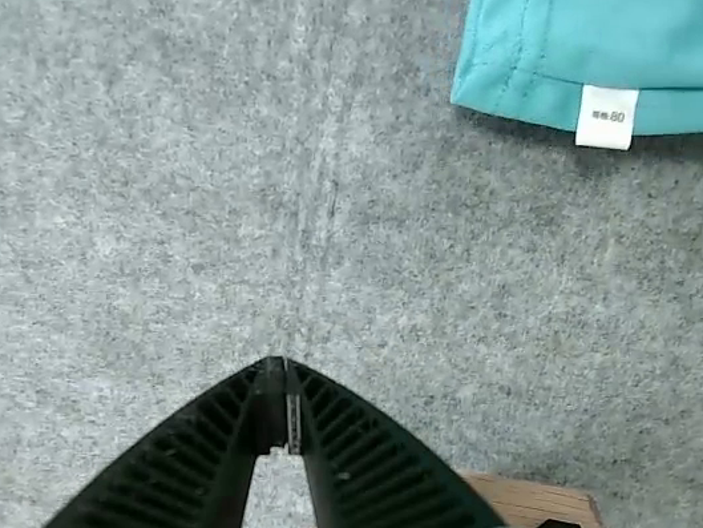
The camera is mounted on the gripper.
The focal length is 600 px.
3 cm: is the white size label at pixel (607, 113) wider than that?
No
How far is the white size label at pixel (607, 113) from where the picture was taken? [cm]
17.3 cm
